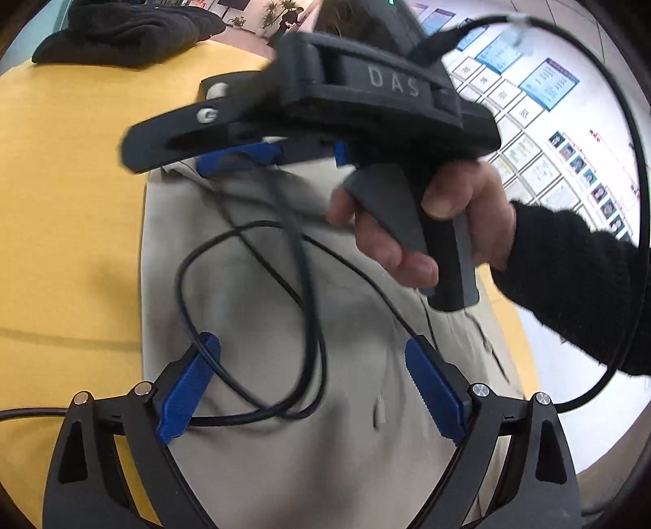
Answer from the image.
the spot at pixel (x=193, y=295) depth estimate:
13.4 cm.
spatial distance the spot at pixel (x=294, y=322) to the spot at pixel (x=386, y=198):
9.6 cm.
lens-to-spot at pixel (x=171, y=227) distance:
14.7 cm.
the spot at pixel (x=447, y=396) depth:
7.1 cm.
